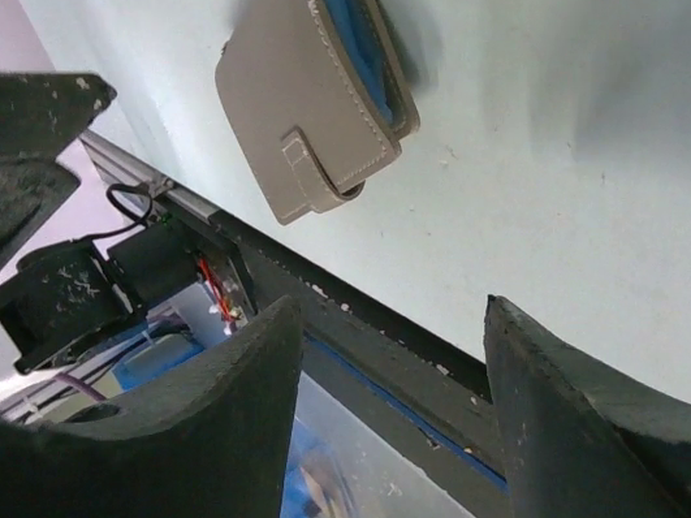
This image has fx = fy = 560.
Does the spot at (x=171, y=314) sit beyond the 200 centimeters mark from the camera?
(1) No
(2) Yes
Answer:
1
Does the spot at (x=370, y=146) sit beyond the 30 centimeters mark from the camera?
(1) No
(2) Yes
Answer:
1
Does the spot at (x=172, y=284) sit beyond the 30 centimeters mark from the camera?
(1) Yes
(2) No
Answer:
1
Does the spot at (x=557, y=279) sit beyond the 8.8 centimeters mark from the camera?
(1) No
(2) Yes
Answer:
2
Does the spot at (x=603, y=332) sit beyond the 9 centimeters mark from the camera?
(1) No
(2) Yes
Answer:
2
Does the spot at (x=293, y=281) sit beyond the 60 centimeters mark from the camera?
(1) Yes
(2) No
Answer:
2
Depth estimate for the spot at (x=677, y=30), please.
(1) 10 centimeters
(2) 29 centimeters
(3) 17 centimeters
(4) 6 centimeters
Answer:
1
